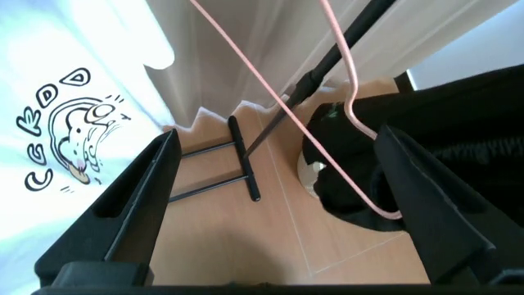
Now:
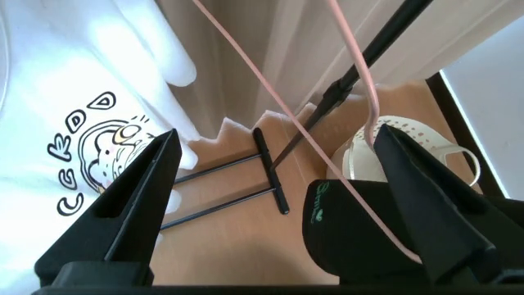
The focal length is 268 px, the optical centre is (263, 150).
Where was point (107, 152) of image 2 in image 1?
[78, 130]
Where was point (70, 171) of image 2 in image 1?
[39, 146]
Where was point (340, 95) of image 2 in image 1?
[312, 87]
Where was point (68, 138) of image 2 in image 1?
[38, 112]
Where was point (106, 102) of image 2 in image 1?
[80, 79]
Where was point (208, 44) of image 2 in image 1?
[186, 28]
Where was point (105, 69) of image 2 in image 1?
[79, 44]
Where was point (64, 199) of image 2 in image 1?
[32, 174]
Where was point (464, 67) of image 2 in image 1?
[428, 69]
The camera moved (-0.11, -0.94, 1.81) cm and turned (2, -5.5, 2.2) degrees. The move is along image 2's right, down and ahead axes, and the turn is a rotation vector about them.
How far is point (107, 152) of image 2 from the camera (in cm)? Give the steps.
Match in image 1: (78, 130)
Lens distortion: small
Corrected for the turn = (78, 130) rotated by (-2, 5.5, -2.2) degrees = (114, 146)
Parallax in x = 114 - 107 = 7 px, too small to triangulate
Depth ≈ 42.2 cm
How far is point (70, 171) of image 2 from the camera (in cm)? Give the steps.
Match in image 1: (39, 146)
Lens distortion: too large to triangulate
Depth ≈ 31.8 cm
